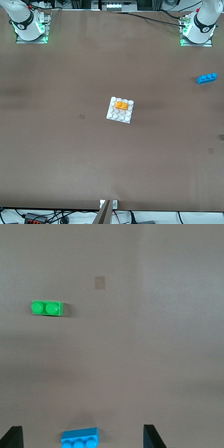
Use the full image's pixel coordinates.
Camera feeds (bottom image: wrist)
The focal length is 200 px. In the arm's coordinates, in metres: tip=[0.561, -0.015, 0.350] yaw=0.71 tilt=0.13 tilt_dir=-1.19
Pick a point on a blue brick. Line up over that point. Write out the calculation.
Blue brick: pixel (79, 439)
Going straight down, the gripper lands at: (98, 347)
Error right in the image ~ -0.051 m
Error up in the image ~ -0.232 m
Image right, in the arm's axes = (cos(yaw), sin(yaw)) = (cos(0.71), sin(0.71)) = (0.758, 0.652)
Image up, in the arm's axes = (-sin(yaw), cos(yaw)) = (-0.652, 0.758)
Move = error right * image right + error up * image up = -0.051 * (0.758, 0.652) + (-0.232) * (-0.652, 0.758) = (0.113, -0.209) m
Goal = tip + move = (0.561, -0.015) + (0.113, -0.209) = (0.674, -0.224) m
Length of the move = sqrt(0.113**2 + (-0.209)**2) = 0.238 m
Lined up before moving (within 0.02 m)? 0.238 >= 0.02, so no
